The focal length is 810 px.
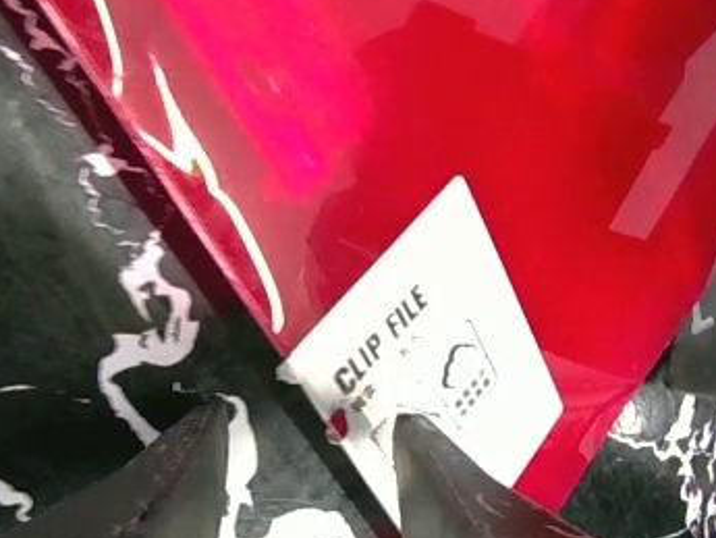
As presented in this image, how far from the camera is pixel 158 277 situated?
0.140 meters

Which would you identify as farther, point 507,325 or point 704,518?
point 704,518

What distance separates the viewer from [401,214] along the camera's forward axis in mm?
161

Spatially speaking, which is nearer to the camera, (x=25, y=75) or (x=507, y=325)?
(x=25, y=75)

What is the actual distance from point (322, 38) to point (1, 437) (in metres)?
0.087

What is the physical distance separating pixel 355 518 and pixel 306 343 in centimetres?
5.3

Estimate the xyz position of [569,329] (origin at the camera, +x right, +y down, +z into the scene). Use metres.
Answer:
(0.052, 0.015, 0.201)

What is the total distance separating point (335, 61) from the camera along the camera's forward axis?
147 millimetres

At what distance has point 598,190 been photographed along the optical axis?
0.668 feet

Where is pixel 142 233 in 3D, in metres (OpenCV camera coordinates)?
(-0.037, -0.006, 0.137)

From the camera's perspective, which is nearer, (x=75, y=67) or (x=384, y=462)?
(x=75, y=67)

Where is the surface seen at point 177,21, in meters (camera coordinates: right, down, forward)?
(-0.028, -0.038, 0.128)

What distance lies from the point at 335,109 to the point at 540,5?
0.209ft

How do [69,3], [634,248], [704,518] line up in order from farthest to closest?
1. [704,518]
2. [634,248]
3. [69,3]

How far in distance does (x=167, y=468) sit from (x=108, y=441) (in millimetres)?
35

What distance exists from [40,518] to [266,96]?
79 mm

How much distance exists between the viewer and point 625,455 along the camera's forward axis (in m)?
0.238

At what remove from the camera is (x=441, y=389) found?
0.167 meters

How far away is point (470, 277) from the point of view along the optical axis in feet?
0.566

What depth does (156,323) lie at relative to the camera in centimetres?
14.1

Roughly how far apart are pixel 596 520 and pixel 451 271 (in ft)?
0.361

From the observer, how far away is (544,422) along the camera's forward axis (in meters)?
0.195

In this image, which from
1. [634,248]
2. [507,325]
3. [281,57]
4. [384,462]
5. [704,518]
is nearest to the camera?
[281,57]
